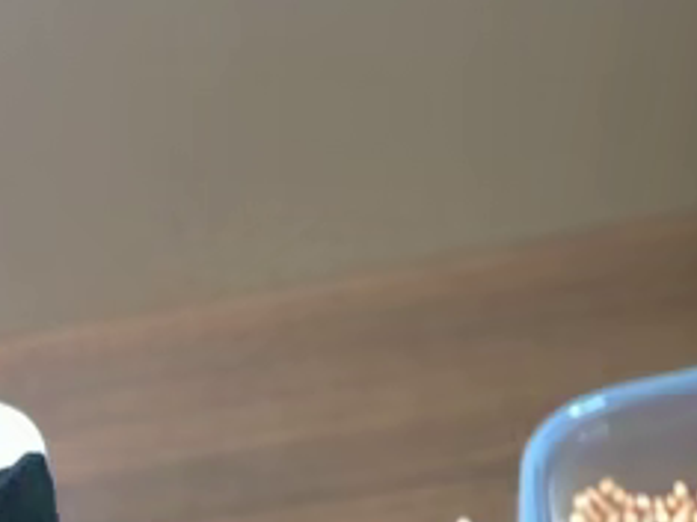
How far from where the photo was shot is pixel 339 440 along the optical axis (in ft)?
1.643

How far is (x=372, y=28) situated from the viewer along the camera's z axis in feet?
1.935

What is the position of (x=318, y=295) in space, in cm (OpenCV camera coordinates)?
(-1.7, 2.1, 65.0)

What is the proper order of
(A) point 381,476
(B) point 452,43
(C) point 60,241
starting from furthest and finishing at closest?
(C) point 60,241, (B) point 452,43, (A) point 381,476

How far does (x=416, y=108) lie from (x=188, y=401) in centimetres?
22.1

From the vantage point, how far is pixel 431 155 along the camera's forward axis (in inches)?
24.56

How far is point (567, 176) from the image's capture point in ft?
2.033

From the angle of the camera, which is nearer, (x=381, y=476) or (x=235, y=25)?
(x=381, y=476)

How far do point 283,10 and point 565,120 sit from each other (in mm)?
189

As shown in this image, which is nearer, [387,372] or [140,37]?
[387,372]

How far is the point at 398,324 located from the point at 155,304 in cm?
19.1

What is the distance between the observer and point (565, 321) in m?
0.541

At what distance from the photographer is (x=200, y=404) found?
1.864 feet

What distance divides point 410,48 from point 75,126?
21.8cm

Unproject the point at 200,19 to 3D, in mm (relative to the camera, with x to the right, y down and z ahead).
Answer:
(-88, -148, 600)

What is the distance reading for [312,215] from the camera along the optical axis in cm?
65.2

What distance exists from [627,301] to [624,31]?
16.9 cm

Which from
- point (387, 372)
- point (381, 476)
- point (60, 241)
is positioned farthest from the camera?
point (60, 241)

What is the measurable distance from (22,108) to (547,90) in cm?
33.0

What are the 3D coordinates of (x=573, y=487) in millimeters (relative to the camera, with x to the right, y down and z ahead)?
(80, 80, 341)

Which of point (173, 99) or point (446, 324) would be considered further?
point (173, 99)

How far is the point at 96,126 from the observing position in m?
0.640

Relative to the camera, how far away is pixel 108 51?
24.28 inches
